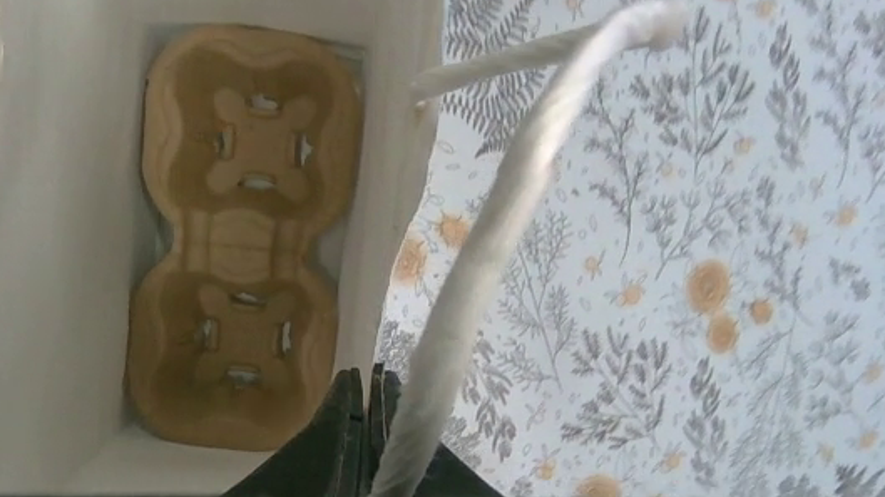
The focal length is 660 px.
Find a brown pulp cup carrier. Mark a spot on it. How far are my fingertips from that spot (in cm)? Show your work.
Where the fingertips would meet: at (369, 385), depth ~ 14.9 cm
Brown pulp cup carrier: at (250, 107), depth ~ 29.3 cm
Forward = object depth - fingertip depth = 29.3 - 14.9 = 14.4 cm
Right of the fingertips ~ -5.5 cm
Down from the fingertips ~ -10.5 cm
Distance = sqrt(forward**2 + right**2 + down**2) = sqrt(14.4**2 + (-5.5)**2 + (-10.5)**2) = 18.7 cm
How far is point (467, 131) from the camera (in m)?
0.431
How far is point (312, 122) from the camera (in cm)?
29.2
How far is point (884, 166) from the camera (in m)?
0.521
